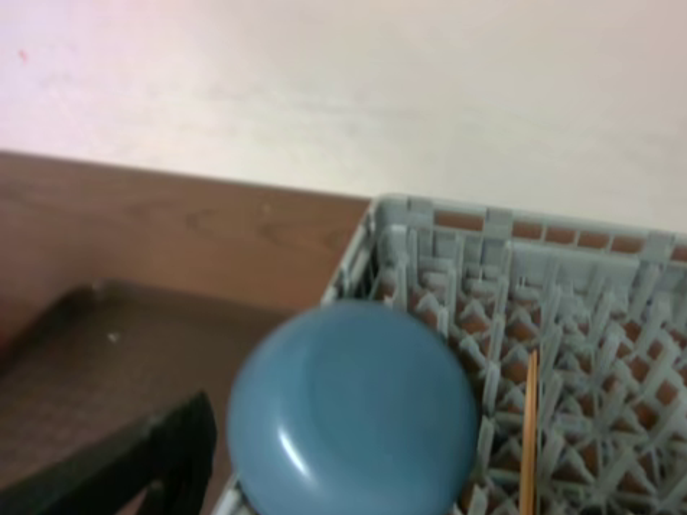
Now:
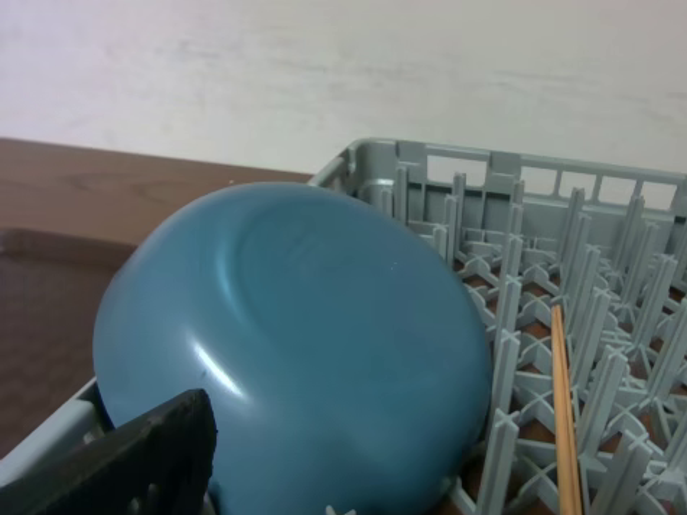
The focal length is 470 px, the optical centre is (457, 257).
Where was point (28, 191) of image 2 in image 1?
[103, 226]
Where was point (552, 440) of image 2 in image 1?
[519, 469]
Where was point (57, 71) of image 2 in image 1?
[104, 106]
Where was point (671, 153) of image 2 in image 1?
[650, 186]
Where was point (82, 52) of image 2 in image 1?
[125, 91]
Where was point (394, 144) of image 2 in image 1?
[406, 200]
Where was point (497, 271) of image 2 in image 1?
[490, 311]
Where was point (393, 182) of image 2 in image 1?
[406, 228]
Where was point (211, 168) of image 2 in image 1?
[246, 189]
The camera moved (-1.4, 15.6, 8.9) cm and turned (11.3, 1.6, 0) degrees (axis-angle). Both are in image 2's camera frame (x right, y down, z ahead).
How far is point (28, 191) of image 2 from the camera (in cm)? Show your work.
Same point in image 1: (103, 226)
Lens distortion: small
Corrected for the turn = (103, 226) rotated by (-11.3, -1.6, 0) degrees = (80, 319)
Disparity in y = 319 − 191 = 128 px
Pixels from centre = 319 − 257 = 62 px
Depth = (focal length × move down − pixels from centre × move ahead) ÷ disparity = (470 × 15.6 − 62 × 8.9) ÷ 128 = (7332 − 551.8) ÷ 128 = 6780.2 ÷ 128 = 53.0 cm
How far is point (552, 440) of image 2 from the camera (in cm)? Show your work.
Same point in image 1: (519, 469)
Lens distortion: small
Corrected for the turn = (519, 469) rotated by (-11.3, -1.6, 0) degrees = (512, 592)
Disparity in y = 592 − 440 = 152 px
Pixels from centre = 592 − 257 = 335 px
Depth = (focal length × move down − pixels from centre × move ahead) ÷ disparity = (470 × 15.6 − 335 × 8.9) ÷ 152 = (7332 − 2981.5) ÷ 152 = 4350.5 ÷ 152 = 28.6 cm
